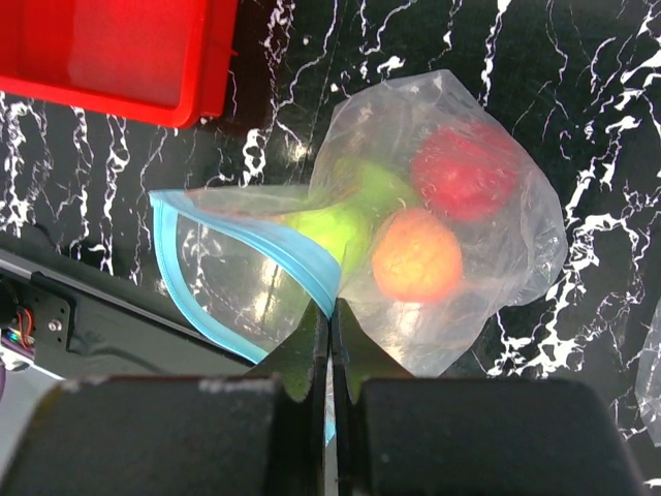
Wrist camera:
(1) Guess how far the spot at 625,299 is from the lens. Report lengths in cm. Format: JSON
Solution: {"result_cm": 33.3}
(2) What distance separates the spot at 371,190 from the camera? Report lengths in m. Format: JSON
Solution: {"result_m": 0.352}
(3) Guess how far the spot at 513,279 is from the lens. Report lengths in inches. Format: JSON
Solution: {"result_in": 13.6}
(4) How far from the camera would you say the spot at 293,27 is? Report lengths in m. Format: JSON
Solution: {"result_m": 0.360}
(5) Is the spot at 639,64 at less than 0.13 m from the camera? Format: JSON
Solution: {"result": false}
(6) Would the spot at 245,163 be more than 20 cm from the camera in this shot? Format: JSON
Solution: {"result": true}
